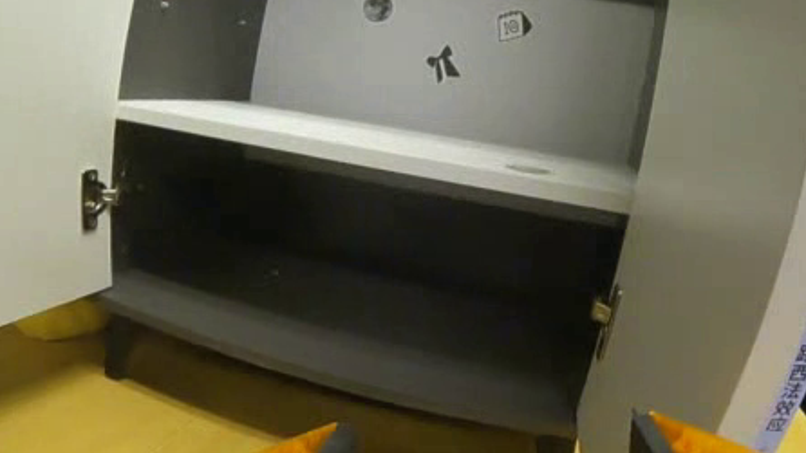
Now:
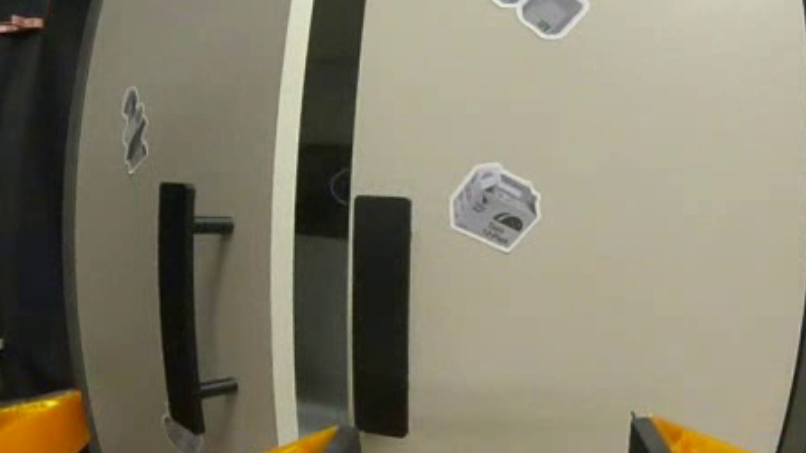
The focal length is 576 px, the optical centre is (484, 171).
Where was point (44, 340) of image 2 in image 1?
hidden
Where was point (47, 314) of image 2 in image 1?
hidden
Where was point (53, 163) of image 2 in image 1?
out of view
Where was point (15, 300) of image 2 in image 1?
out of view
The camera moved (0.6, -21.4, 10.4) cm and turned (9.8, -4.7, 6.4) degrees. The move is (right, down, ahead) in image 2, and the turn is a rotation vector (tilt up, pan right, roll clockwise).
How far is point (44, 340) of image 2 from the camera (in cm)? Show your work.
Match in image 1: hidden, so can't triangulate
Depth by eye ≈ 85.0 cm
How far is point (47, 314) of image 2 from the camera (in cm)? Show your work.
Match in image 1: hidden, so can't triangulate
Depth by eye ≈ 85.5 cm
